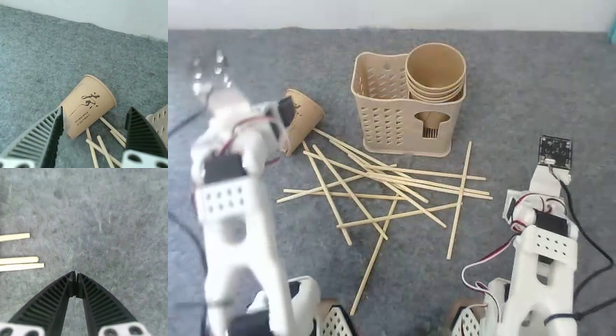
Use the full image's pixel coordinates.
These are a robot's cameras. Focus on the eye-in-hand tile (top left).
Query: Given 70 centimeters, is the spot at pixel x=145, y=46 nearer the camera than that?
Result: yes
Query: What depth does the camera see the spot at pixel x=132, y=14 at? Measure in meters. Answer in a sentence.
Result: The depth of the spot at pixel x=132, y=14 is 0.368 meters.
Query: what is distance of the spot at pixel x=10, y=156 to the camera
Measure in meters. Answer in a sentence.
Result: From where the picture was taken, the spot at pixel x=10, y=156 is about 0.077 meters away.
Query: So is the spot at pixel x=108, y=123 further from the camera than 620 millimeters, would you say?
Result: no
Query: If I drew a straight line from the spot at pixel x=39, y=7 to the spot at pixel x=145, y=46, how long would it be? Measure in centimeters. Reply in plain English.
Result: Straight-line distance, the spot at pixel x=39, y=7 to the spot at pixel x=145, y=46: 27.9 centimeters.
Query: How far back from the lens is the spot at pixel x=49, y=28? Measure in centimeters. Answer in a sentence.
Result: The estimated depth of the spot at pixel x=49, y=28 from the camera is 37.0 centimeters.
